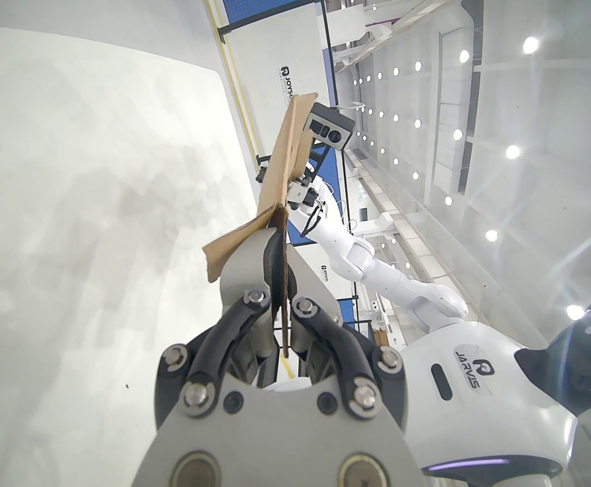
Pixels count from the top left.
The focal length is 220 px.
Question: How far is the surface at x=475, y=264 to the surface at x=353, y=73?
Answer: 564.1 cm

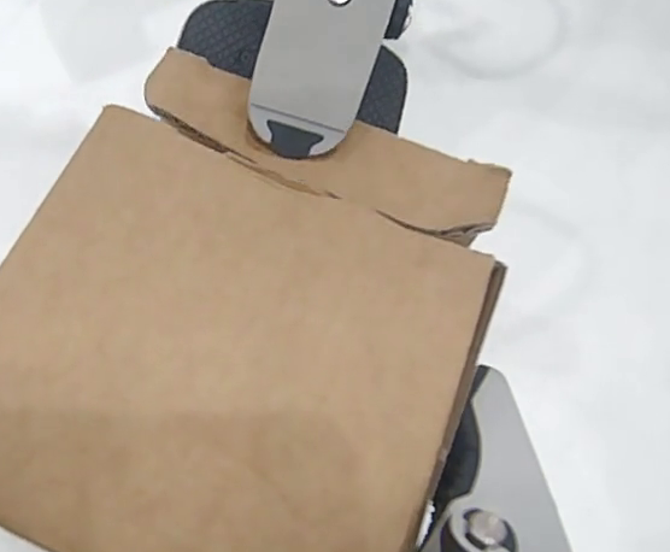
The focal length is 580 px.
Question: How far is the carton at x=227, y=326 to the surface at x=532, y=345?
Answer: 12.9 cm

